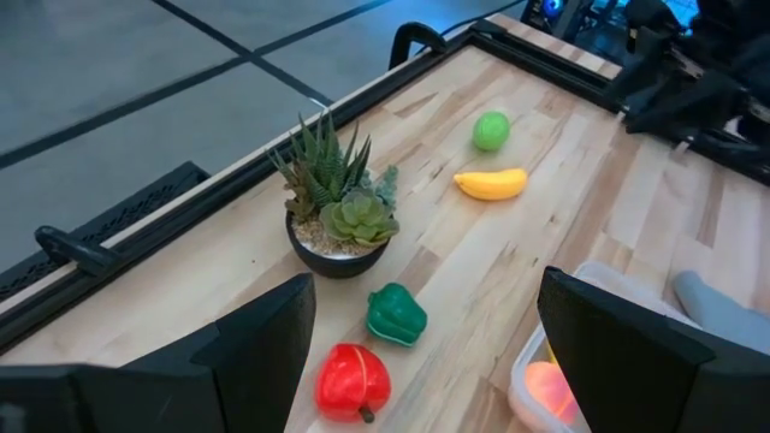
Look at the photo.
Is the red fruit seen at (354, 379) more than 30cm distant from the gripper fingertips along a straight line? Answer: no
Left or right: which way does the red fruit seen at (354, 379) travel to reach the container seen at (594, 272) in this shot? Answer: right
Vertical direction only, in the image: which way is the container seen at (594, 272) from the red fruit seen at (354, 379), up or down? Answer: up
